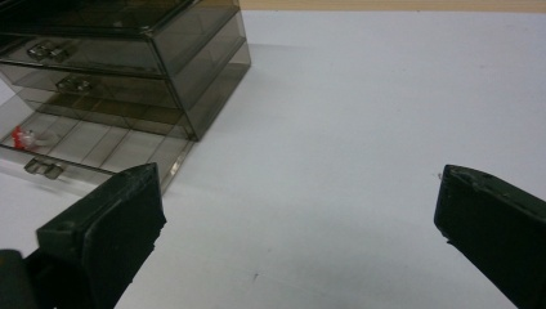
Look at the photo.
* **larger camera distance the spot at pixel (x=240, y=219) or the spot at pixel (x=57, y=66):** the spot at pixel (x=57, y=66)
* **farther of the spot at pixel (x=153, y=57) and the spot at pixel (x=513, y=228):** the spot at pixel (x=153, y=57)
* **dist the spot at pixel (x=57, y=66) to the spot at pixel (x=153, y=57):** 119 millimetres
* **camera-nearest of the spot at pixel (x=144, y=90) and the spot at pixel (x=135, y=210):** the spot at pixel (x=135, y=210)
* **the spot at pixel (x=361, y=128) range from camera:** 247 millimetres
